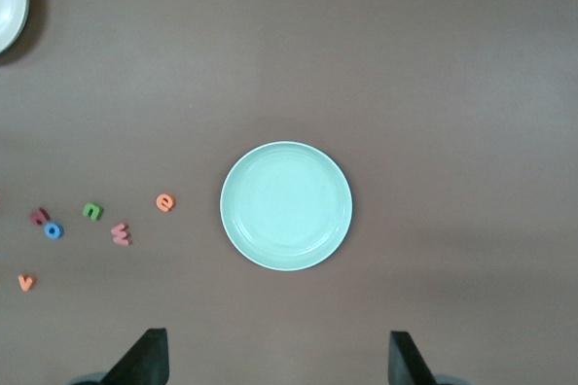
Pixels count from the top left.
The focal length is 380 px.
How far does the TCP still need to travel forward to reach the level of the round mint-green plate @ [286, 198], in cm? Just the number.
42.5
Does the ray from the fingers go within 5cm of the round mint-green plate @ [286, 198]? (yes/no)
Yes
